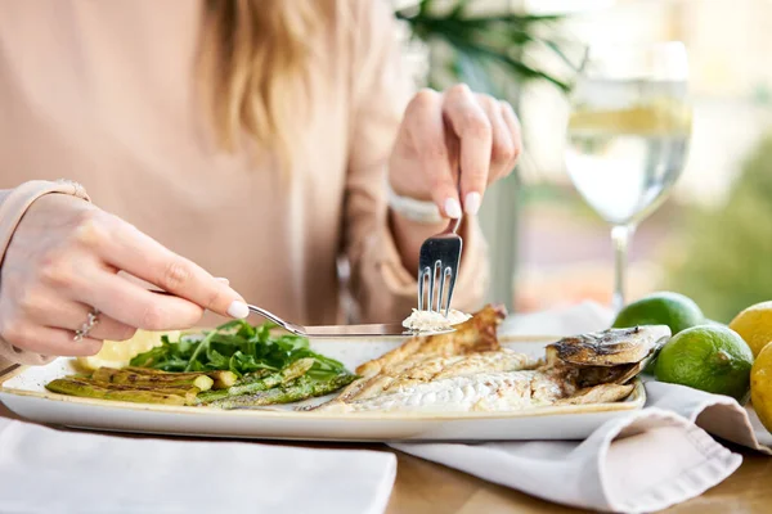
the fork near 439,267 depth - 82 centimetres
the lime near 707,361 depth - 74 centimetres
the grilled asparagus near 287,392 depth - 78 centimetres
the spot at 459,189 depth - 87 centimetres
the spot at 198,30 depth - 122 centimetres
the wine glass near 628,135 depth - 91 centimetres
